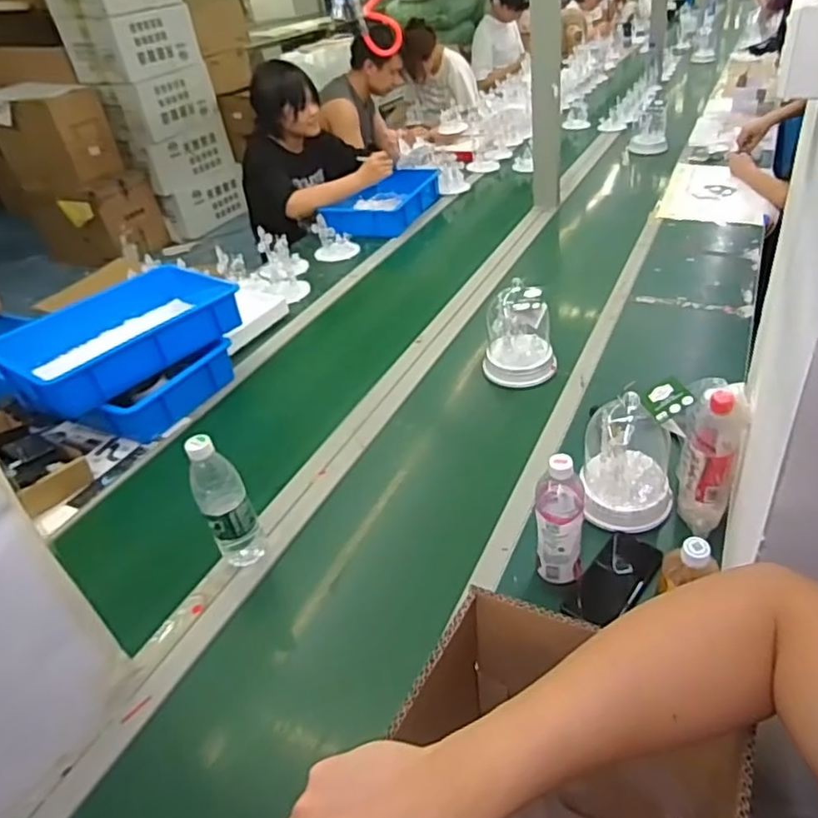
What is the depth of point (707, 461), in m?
0.876
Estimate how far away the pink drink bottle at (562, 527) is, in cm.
84.6
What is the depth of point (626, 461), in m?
0.887
